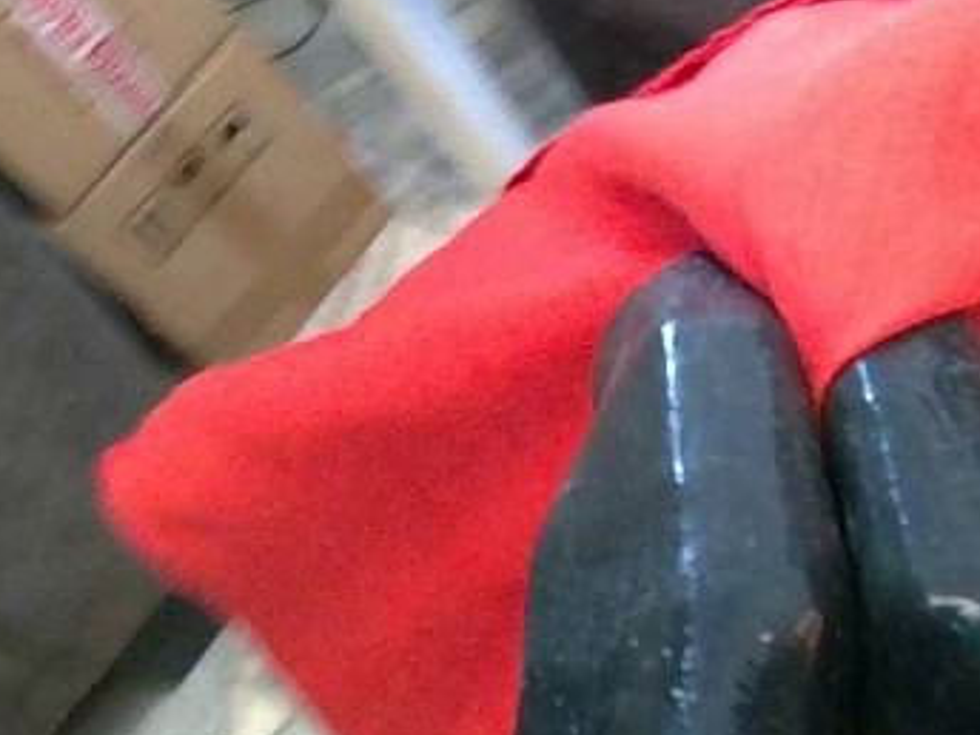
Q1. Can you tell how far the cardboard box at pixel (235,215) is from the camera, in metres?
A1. 1.018 metres, roughly.

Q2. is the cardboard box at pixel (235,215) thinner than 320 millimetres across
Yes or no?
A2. Yes

